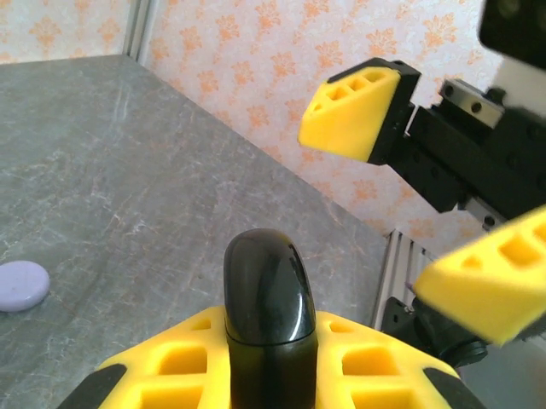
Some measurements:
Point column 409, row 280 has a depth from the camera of 613 mm.
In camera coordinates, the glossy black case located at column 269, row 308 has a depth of 68 mm.
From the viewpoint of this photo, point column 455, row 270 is 108 mm away.
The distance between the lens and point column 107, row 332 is 324 mm.
